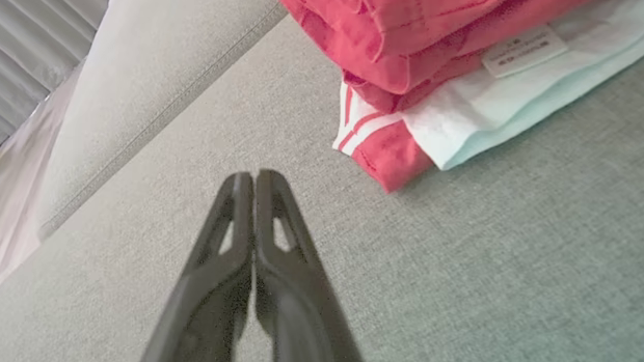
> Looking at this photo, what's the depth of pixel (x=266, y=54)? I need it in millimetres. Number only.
386
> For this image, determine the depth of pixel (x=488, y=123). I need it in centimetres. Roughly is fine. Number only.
19
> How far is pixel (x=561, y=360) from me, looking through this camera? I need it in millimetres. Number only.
148
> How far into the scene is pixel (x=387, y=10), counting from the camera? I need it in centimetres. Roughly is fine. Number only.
17
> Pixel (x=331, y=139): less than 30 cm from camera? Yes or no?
yes
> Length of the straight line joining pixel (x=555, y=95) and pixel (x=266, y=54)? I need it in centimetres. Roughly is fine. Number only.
24
